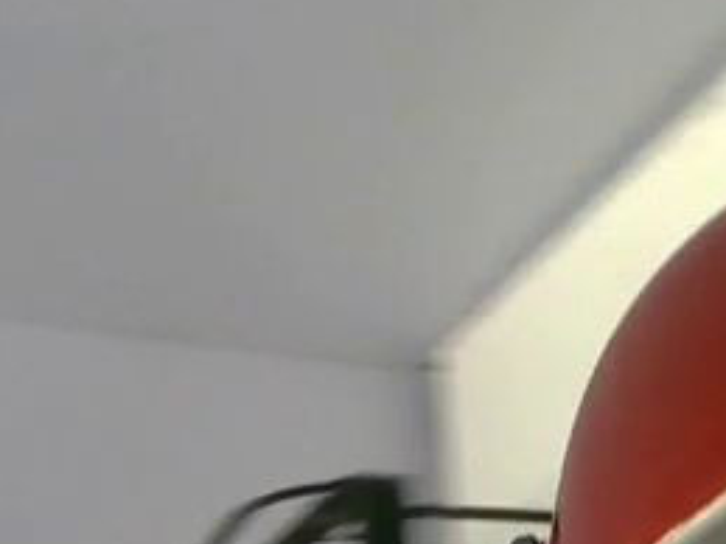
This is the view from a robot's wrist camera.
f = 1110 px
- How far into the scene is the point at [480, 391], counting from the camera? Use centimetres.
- Approximately 90.8 centimetres.
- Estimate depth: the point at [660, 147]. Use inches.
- 27.6 inches, roughly.
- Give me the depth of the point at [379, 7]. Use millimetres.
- About 627 millimetres from the camera.
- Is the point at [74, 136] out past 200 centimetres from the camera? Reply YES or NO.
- NO
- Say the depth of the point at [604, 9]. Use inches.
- Maybe 24.7 inches.
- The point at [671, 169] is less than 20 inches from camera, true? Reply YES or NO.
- NO
